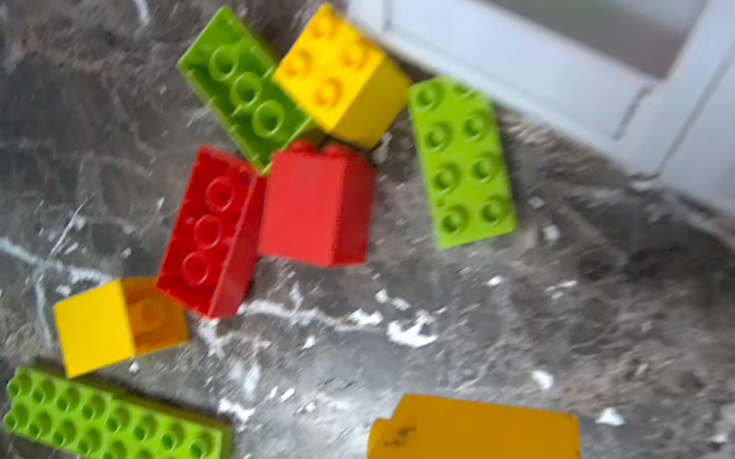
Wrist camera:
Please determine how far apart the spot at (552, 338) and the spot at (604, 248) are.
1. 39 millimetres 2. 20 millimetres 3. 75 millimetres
1.
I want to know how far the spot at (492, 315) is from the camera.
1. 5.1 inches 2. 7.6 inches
2.
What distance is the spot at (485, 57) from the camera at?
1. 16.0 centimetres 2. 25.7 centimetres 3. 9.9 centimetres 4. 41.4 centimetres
1.
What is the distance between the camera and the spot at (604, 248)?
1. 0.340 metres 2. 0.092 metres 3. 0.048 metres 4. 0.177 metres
4.
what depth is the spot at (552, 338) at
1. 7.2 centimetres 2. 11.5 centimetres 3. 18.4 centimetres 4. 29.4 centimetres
3.
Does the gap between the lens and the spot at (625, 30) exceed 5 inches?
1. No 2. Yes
2.
